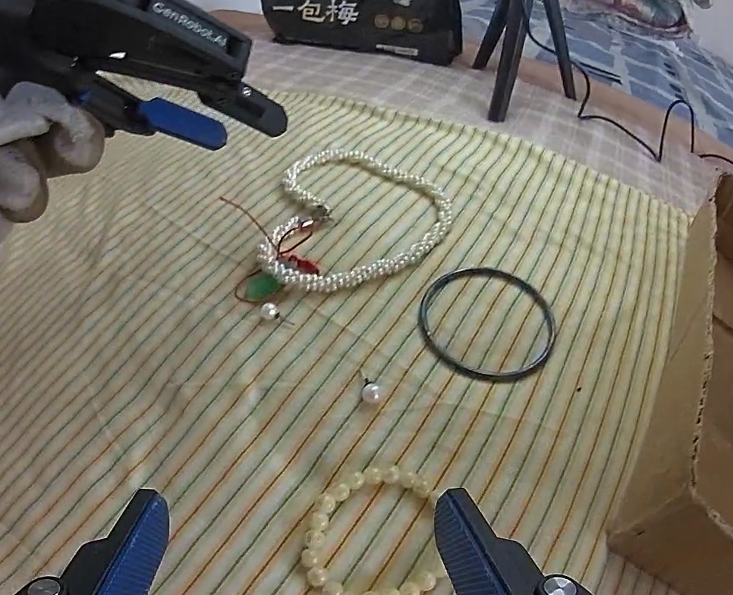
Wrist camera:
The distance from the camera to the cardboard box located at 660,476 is 0.14 m.
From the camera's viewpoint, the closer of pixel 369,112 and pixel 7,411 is pixel 7,411.
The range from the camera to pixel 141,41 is 0.14 m.
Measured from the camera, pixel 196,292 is 0.24 m away.
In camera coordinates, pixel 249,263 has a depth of 0.25 m.
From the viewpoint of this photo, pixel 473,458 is 0.18 m away.
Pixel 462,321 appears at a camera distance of 0.23 m.
